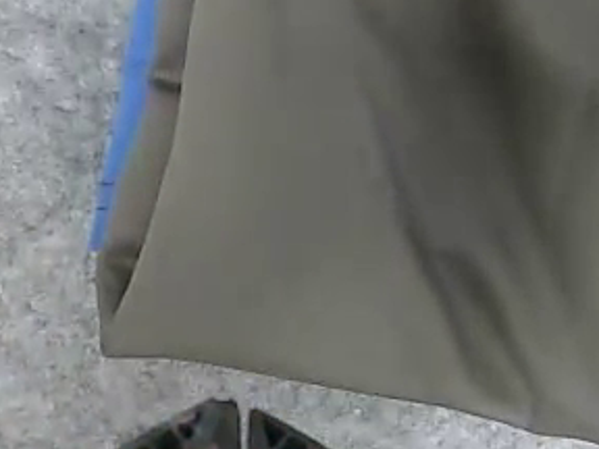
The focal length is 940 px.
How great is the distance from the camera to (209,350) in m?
0.204

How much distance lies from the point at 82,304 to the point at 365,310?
0.289 ft

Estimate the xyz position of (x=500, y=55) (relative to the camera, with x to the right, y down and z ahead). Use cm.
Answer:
(4.5, -3.8, 21.0)

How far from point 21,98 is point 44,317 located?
6.0 cm

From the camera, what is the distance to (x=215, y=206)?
201 millimetres

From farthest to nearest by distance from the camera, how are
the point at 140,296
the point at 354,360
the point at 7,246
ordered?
the point at 7,246 > the point at 354,360 > the point at 140,296

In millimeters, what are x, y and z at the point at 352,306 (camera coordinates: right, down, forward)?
(12, 19, 215)

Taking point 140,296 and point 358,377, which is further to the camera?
point 358,377

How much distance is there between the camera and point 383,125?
8.45 inches

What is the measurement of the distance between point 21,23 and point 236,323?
0.105 metres

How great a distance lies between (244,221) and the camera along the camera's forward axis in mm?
202

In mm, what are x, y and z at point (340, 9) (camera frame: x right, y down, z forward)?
(9, -47, 209)

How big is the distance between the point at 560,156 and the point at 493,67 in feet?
0.083

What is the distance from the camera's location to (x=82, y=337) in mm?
262

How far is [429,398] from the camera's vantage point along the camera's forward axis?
0.229 m

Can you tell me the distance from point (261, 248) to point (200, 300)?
0.017 meters

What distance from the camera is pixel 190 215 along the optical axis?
0.655ft

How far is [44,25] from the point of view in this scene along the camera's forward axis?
252 millimetres

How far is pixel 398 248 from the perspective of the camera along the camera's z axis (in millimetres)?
218

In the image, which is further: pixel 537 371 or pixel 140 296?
pixel 537 371

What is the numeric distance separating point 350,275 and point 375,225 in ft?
0.042

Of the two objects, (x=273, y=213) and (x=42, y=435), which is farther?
(x=42, y=435)

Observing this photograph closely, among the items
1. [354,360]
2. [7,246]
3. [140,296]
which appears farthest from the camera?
[7,246]
